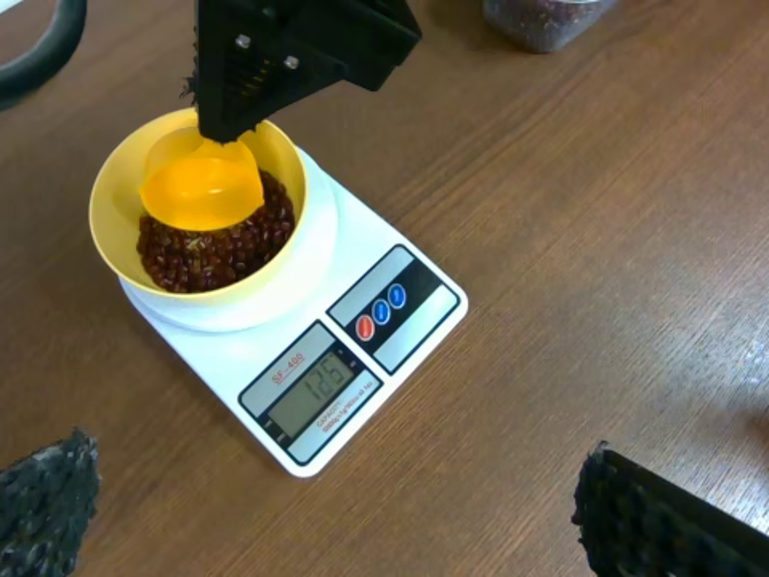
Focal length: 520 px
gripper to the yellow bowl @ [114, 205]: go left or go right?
Left
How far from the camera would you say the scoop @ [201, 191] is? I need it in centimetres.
28.5 centimeters
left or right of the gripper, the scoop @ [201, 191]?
Left
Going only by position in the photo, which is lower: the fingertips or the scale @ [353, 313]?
The fingertips
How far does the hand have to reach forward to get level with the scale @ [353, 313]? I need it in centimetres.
21.2 centimeters
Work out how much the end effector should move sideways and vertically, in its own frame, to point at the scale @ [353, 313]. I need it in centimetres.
0.5 centimeters right and 8.2 centimeters down
